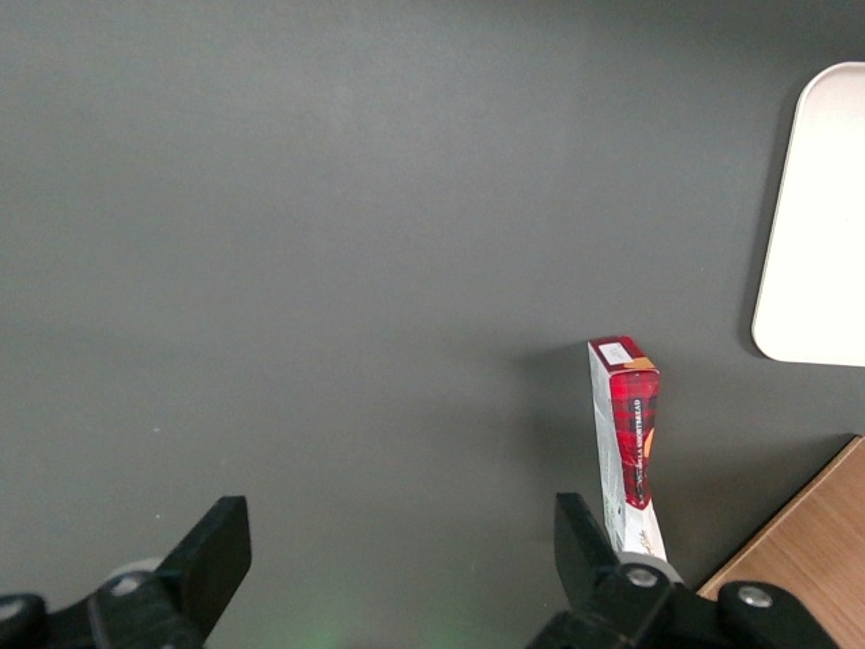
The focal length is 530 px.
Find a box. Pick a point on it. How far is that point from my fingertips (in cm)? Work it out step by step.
Where the fingertips would meet: at (397, 499), depth ≈ 16.3 cm
Box: at (631, 438), depth ≈ 43.3 cm
Ahead = object depth - fingertip depth = 43.3 - 16.3 = 27.0 cm
Right of the fingertips ≈ 17.4 cm
Down from the fingertips ≈ 3.6 cm
Distance = √(ahead² + right² + down²) = √(27.0² + 17.4² + 3.6²) = 32.3 cm
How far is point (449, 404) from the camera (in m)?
0.555
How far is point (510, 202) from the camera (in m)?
0.499
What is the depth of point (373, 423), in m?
0.567
